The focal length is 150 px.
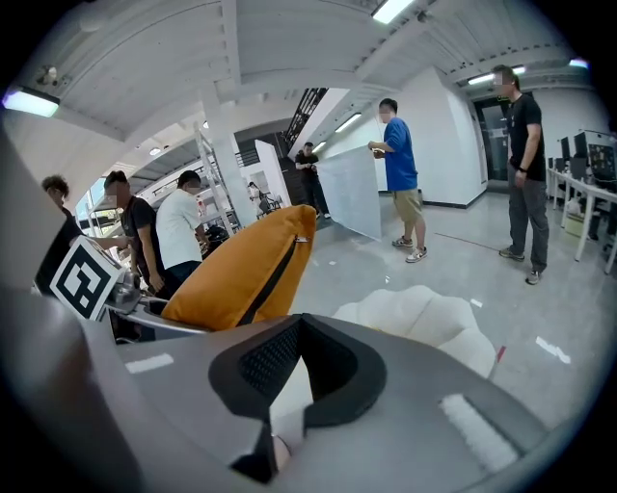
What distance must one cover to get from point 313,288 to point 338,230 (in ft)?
3.863

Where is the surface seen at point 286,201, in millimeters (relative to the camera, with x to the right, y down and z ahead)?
(-553, -1174, 3929)

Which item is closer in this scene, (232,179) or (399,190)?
(399,190)

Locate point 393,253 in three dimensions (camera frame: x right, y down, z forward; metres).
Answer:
(1.009, 0.114, 1.537)

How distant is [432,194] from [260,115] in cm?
762.4

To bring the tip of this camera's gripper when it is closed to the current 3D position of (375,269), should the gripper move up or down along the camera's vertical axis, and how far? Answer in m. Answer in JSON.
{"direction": "down", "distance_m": 0.209}

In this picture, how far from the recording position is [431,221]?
1.898m

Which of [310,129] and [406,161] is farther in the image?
[310,129]

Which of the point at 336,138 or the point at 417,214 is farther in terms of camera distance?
the point at 336,138

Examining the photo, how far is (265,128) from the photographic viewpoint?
6589 millimetres

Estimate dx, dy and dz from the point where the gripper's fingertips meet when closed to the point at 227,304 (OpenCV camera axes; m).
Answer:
(-0.074, 0.009, 0.024)

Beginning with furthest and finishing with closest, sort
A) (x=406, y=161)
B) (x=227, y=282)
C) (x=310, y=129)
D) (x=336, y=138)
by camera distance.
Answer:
1. (x=336, y=138)
2. (x=310, y=129)
3. (x=406, y=161)
4. (x=227, y=282)

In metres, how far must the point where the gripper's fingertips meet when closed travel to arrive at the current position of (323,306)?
1.174

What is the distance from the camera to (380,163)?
3322 mm

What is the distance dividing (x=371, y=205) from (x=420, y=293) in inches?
50.68

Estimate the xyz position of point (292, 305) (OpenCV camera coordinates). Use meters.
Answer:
(-0.130, 0.572, 1.279)

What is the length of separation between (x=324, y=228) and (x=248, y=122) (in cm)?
736.0

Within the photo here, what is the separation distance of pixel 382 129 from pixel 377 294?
4.010m

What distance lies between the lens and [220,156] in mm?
1506

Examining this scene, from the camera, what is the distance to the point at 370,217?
5.590ft

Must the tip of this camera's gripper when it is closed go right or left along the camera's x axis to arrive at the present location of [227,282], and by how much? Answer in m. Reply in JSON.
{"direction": "left", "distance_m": 0.078}

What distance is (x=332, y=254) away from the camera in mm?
1985

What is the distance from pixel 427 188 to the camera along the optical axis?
2.475 m

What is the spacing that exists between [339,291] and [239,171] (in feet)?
5.964

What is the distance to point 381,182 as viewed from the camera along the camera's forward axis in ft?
11.844

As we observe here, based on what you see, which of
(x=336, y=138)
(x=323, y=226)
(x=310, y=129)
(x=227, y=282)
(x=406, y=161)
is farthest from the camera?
(x=336, y=138)

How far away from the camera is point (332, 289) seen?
1.341m
